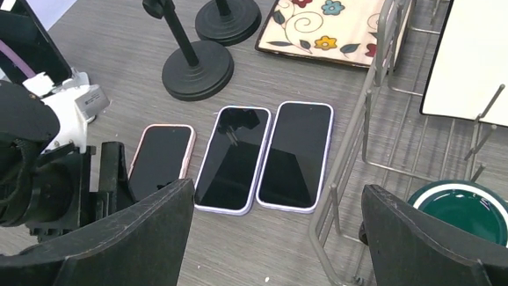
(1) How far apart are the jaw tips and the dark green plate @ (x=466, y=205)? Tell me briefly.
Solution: 17.5 cm away.
